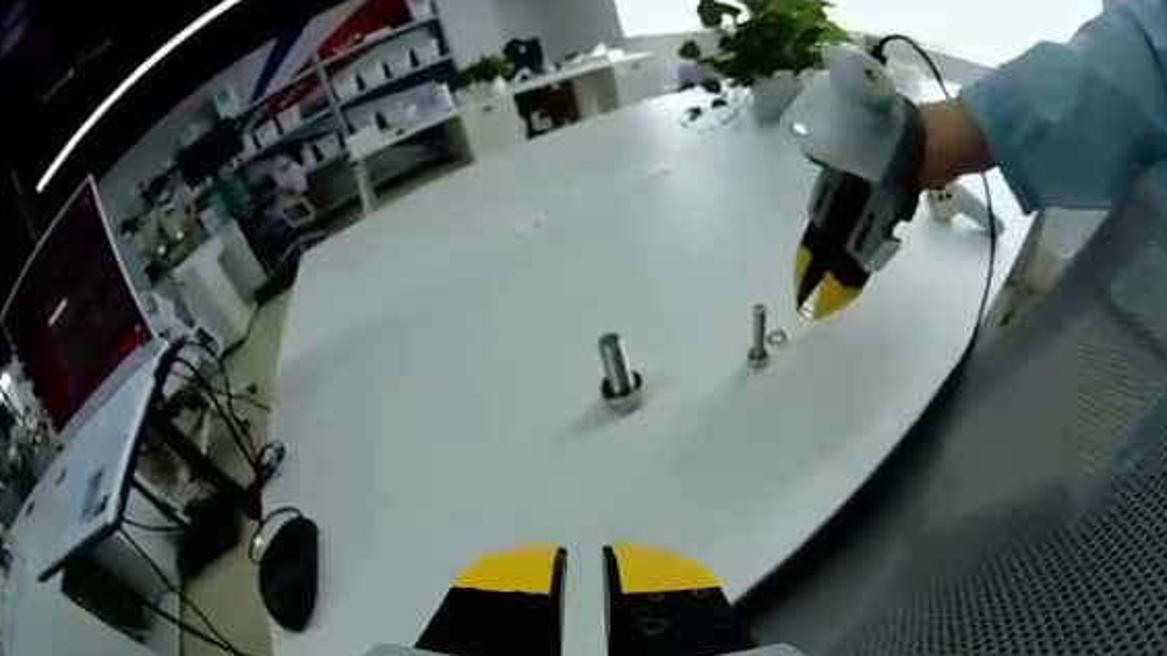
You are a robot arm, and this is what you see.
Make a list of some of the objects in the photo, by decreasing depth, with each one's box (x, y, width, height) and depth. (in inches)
- black monitor: [503, 37, 41, 37], 129.2 in
- white desk: [348, 54, 304, 159], 125.5 in
- green potted plant: [449, 54, 64, 47], 108.2 in
- white desk: [170, 219, 97, 135], 105.6 in
- metal bolt: [598, 333, 43, 79], 14.0 in
- black computer mouse: [259, 515, 60, 116], 11.7 in

